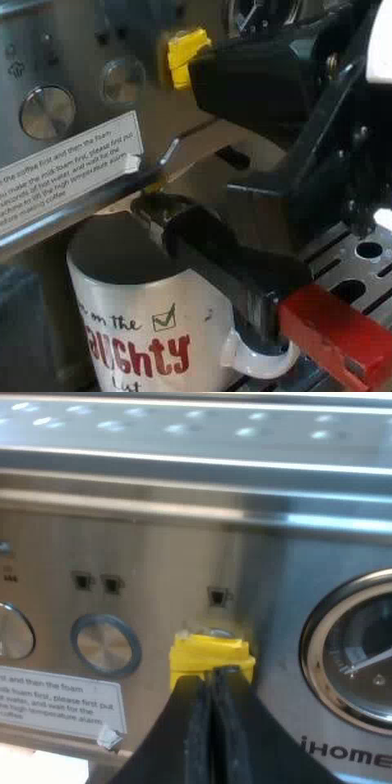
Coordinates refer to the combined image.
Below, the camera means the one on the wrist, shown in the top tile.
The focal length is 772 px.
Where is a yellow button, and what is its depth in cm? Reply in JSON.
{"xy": [184, 55], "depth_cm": 30.0}
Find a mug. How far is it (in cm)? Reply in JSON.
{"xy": [142, 341], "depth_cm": 39.6}
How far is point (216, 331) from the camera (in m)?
0.417
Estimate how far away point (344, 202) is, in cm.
22.6
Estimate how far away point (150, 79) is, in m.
0.297
